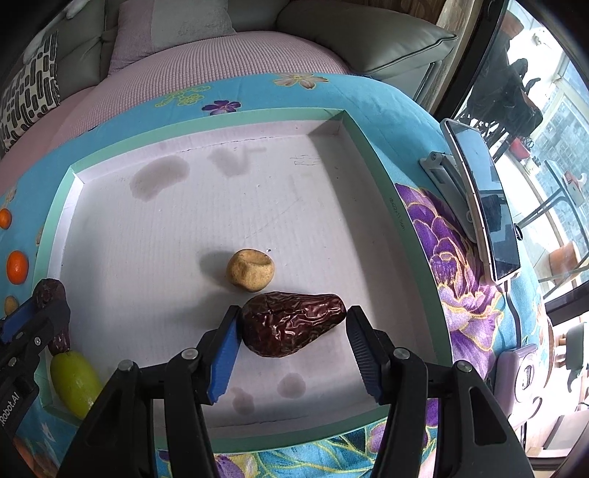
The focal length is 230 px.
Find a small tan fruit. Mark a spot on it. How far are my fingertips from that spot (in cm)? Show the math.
Where the fingertips would meet: pixel (295, 314), depth ≈ 12.9 cm
Small tan fruit: pixel (250, 270), depth ≈ 11.7 cm
Forward = object depth - fingertip depth = 11.7 - 12.9 = -1.2 cm
Right of the fingertips ≈ -2.3 cm
Down from the fingertips ≈ -2.7 cm
Straight-line distance = sqrt(forward^2 + right^2 + down^2) = sqrt((-1.2)^2 + (-2.3)^2 + (-2.7)^2) = 3.7 cm
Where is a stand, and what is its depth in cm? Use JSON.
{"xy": [452, 191], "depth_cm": 18.7}
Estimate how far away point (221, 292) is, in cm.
13.3
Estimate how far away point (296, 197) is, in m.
0.17
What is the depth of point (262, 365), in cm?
11.8
